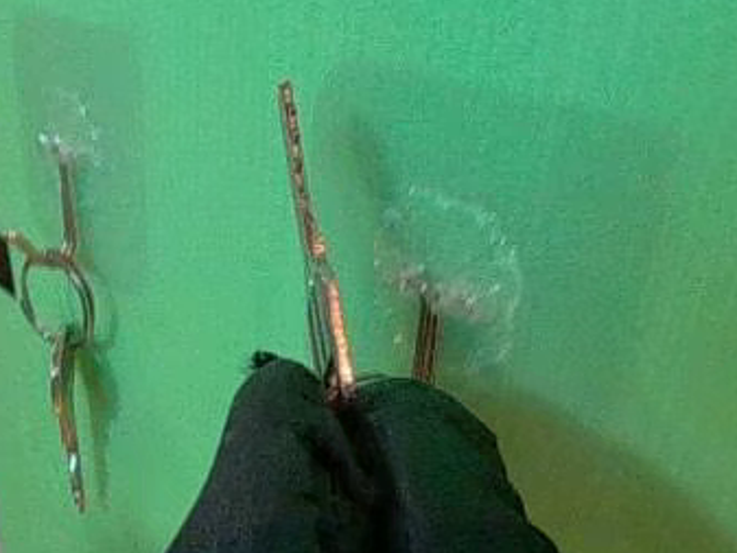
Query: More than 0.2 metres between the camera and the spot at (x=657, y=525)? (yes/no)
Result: no
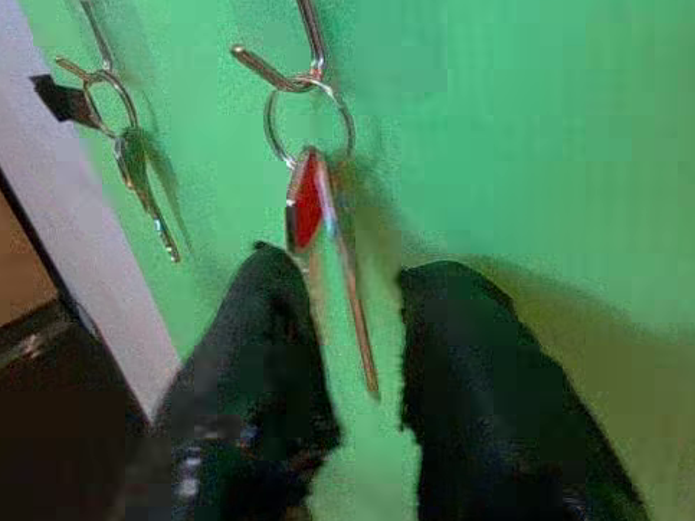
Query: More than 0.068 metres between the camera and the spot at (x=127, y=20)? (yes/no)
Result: yes
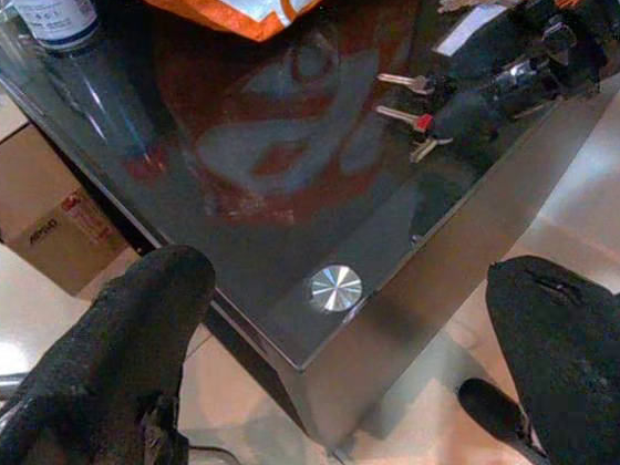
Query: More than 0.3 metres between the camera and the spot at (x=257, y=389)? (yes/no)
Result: yes
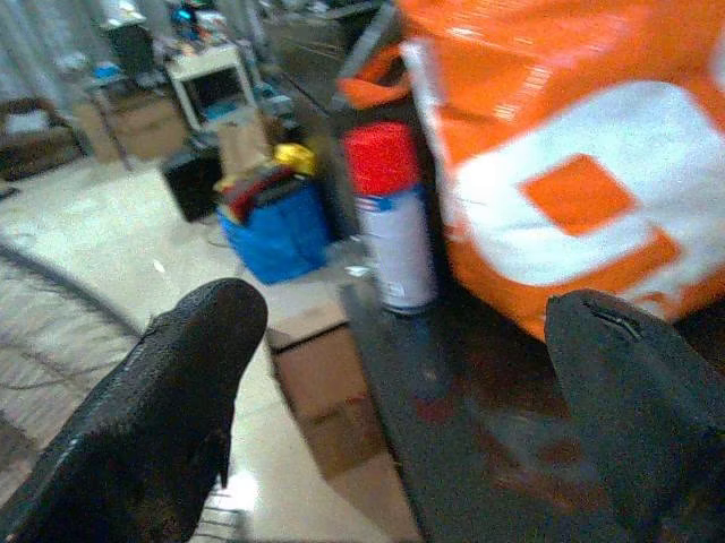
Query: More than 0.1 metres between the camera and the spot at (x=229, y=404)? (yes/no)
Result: no
